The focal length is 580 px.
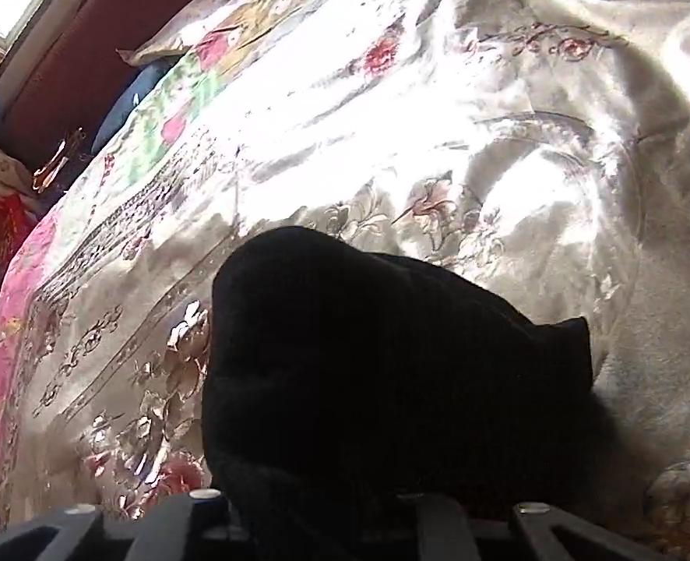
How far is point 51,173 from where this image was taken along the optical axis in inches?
73.77

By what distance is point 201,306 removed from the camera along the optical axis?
0.552 metres

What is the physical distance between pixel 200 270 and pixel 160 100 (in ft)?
2.051

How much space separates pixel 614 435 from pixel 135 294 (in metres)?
0.580

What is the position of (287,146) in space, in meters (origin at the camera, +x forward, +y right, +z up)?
(0.592, -0.058, 0.140)

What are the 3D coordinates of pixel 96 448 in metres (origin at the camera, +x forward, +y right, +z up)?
(0.543, -0.258, -0.172)

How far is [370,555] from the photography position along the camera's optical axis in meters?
0.078

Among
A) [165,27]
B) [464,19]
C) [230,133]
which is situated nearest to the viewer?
[464,19]

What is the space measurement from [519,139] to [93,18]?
78.33 inches

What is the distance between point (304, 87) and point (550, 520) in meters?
0.625

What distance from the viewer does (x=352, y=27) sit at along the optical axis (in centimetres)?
64.0

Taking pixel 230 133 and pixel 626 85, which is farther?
pixel 230 133

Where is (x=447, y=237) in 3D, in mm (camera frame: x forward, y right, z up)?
(376, 67, 29)

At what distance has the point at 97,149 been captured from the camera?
5.986 ft

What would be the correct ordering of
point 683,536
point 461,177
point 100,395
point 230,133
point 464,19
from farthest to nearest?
1. point 230,133
2. point 100,395
3. point 464,19
4. point 461,177
5. point 683,536

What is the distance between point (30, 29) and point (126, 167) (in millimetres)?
1449

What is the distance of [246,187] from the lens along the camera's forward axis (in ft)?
1.997

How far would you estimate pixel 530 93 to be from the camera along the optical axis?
1.284ft

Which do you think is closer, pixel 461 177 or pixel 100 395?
pixel 461 177

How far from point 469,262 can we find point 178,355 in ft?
1.010

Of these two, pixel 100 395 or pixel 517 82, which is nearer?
pixel 517 82

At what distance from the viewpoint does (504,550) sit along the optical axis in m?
0.075

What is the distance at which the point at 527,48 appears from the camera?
1.375ft
